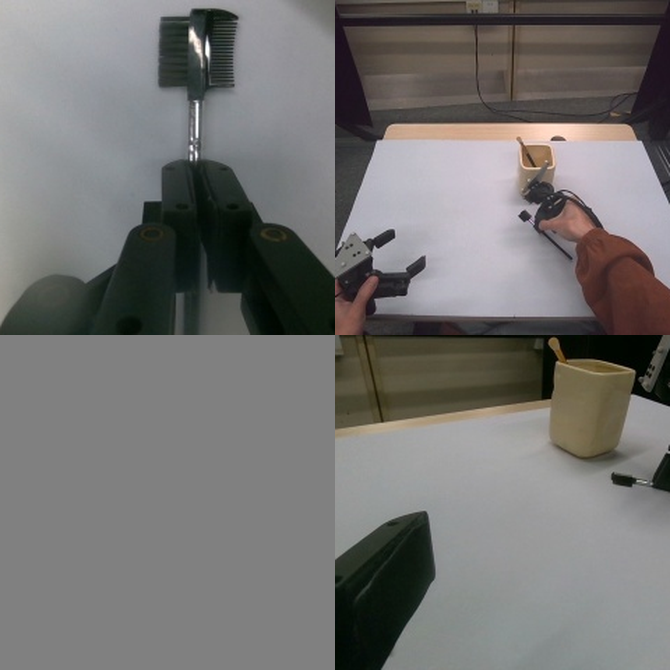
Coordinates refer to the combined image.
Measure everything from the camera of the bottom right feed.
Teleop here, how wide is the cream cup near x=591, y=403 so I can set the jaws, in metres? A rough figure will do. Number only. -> 0.10
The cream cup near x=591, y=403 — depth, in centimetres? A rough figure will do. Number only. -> 36
